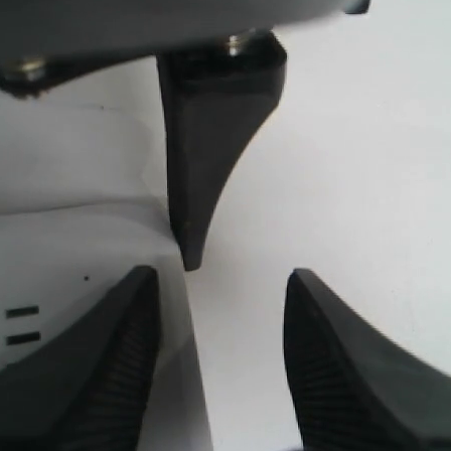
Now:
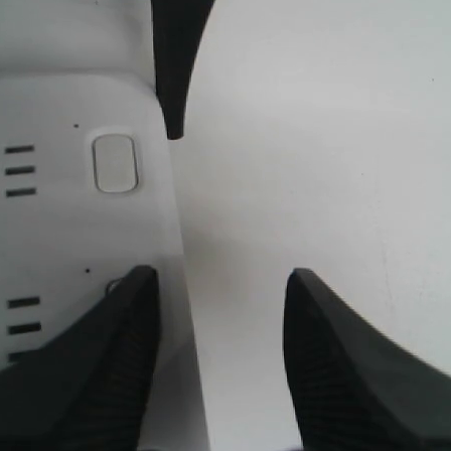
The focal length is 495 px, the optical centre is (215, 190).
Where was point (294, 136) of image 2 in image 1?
[322, 259]
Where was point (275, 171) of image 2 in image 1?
hidden
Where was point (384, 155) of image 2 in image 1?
[419, 277]
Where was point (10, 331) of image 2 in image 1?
moved
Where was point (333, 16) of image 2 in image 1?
[356, 120]
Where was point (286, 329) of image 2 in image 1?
on the gripper
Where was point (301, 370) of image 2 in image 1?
on the gripper
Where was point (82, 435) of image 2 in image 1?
on the gripper
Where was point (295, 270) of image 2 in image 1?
on the gripper
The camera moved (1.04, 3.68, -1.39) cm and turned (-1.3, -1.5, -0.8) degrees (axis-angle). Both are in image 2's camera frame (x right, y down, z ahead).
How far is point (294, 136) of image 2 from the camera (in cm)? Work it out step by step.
Match in image 1: (322, 259)
Lens distortion: small
Without the rotation = (322, 259) rotated by (1.3, 1.5, 0.8) degrees = (334, 250)
Parallax in y = 250 - 136 = 114 px
Pixels from centre = 250 - 190 = 60 px
Depth = (focal length · move down - pixels from centre · move ahead) / parallax = (495 · 3.68 - 60 · (-1.39)) / 114 = (1821.6 - (-83.4)) / 114 = 1905 / 114 = 16.7 cm
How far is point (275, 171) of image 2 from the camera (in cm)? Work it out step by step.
Match in image 1: hidden, so can't triangulate
Estimated depth ≈ 16.4 cm
